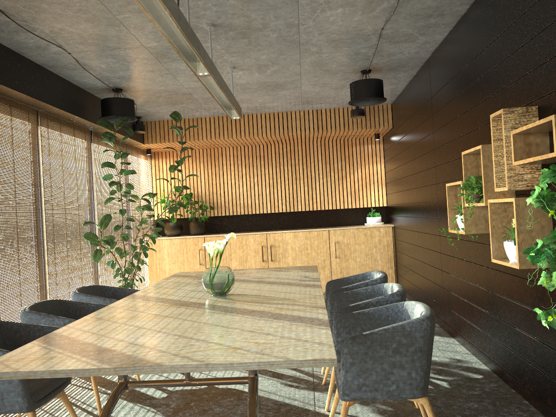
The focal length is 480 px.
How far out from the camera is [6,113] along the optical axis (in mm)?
5276

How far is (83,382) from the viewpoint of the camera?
16.3ft

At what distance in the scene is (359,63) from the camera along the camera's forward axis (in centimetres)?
624

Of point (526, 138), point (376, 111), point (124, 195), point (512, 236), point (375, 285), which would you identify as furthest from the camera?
point (376, 111)

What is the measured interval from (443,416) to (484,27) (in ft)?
10.8

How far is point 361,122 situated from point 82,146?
15.8 ft

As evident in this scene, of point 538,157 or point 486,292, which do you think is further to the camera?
point 486,292

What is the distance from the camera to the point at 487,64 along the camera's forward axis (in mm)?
4263

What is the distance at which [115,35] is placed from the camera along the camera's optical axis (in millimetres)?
4810

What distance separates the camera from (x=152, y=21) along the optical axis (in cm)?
307

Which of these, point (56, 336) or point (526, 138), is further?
point (526, 138)

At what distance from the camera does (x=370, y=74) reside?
6773mm

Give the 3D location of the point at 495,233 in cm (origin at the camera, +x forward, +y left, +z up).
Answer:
(377, -170, -19)

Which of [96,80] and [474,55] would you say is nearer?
[474,55]

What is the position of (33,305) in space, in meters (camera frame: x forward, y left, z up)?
(4.26, 2.16, -0.86)

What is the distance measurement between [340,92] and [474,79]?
10.7ft

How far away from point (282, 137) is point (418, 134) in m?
2.96

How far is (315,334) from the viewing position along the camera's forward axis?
271 cm

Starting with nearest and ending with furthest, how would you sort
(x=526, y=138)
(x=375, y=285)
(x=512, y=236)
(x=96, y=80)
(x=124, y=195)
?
(x=526, y=138), (x=512, y=236), (x=375, y=285), (x=96, y=80), (x=124, y=195)

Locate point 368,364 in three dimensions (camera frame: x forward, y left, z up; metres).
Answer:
(2.97, -0.56, -0.96)

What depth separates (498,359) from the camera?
441 cm

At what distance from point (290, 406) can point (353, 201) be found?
6.36 meters

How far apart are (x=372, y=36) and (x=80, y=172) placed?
4447mm
